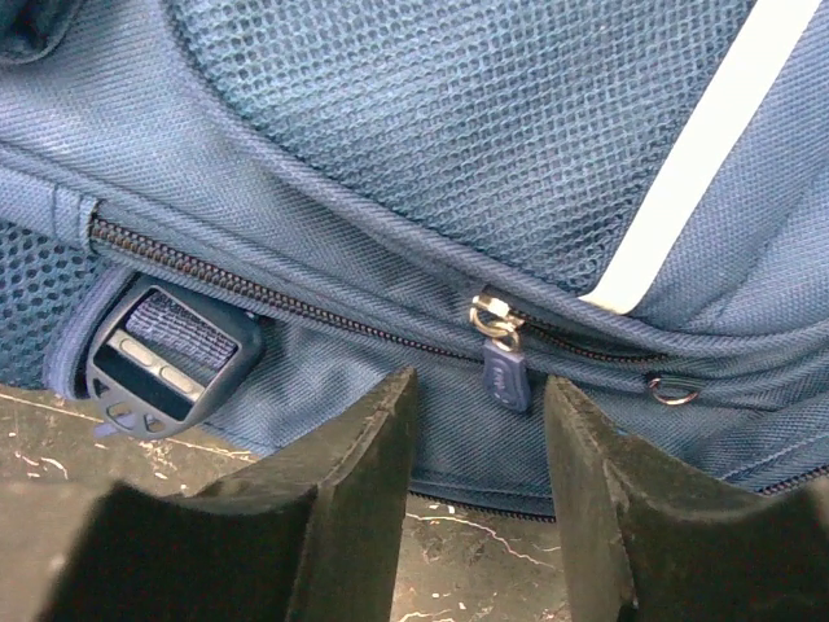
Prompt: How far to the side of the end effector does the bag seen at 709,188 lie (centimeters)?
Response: 4.4 cm to the right, more or less.

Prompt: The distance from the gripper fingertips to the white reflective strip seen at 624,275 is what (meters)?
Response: 0.056 m, roughly.

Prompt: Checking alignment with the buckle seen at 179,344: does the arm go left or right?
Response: Left!

